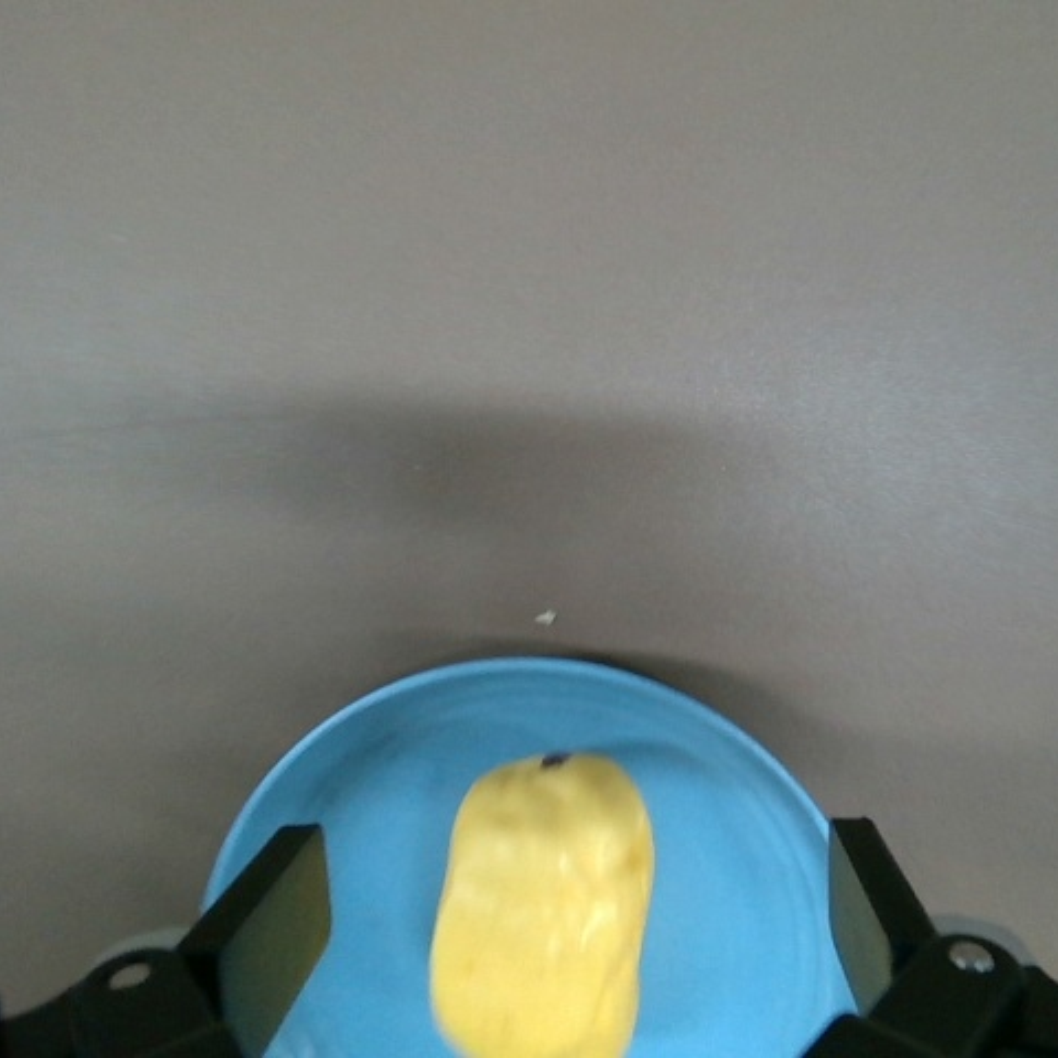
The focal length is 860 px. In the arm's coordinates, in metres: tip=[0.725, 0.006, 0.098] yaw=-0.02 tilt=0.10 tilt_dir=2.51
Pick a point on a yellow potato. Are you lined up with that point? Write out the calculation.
Yellow potato: pixel (545, 904)
Spot straight below the gripper: (619, 717)
Offset right in the picture ≈ -0.015 m
Offset up in the picture ≈ -0.036 m
Picture right, in the arm's axes = (cos(yaw), sin(yaw)) = (cos(-0.02), sin(-0.02)) = (1.000, -0.020)
Picture up, in the arm's axes = (-sin(yaw), cos(yaw)) = (0.020, 1.000)
Move = offset right × picture right + offset up × picture up = -0.015 × (1.000, -0.020) + (-0.036) × (0.020, 1.000) = (-0.016, -0.036) m
Target = tip + move = (0.725, 0.006) + (-0.016, -0.036) = (0.709, -0.030) m
Length of the move = √((-0.016)² + (-0.036)²) = 0.039 m
Lined up (within 0.02 m)? 0.039 ≥ 0.02, so no
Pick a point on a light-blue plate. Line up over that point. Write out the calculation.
Light-blue plate: pixel (741, 970)
Spot straight below the gripper: (619, 717)
Offset right in the picture ≈ 0.036 m
Offset up in the picture ≈ -0.079 m
Picture right, in the arm's axes = (cos(yaw), sin(yaw)) = (cos(-0.02), sin(-0.02)) = (1.000, -0.020)
Picture up, in the arm's axes = (-sin(yaw), cos(yaw)) = (0.020, 1.000)
Move = offset right × picture right + offset up × picture up = 0.036 × (1.000, -0.020) + (-0.079) × (0.020, 1.000) = (0.034, -0.080) m
Target = tip + move = (0.725, 0.006) + (0.034, -0.080) = (0.759, -0.074) m
Length of the move = √(0.034² + (-0.080)²) = 0.087 m
Lined up already (within 0.02 m)? 0.087 ≥ 0.02, so no
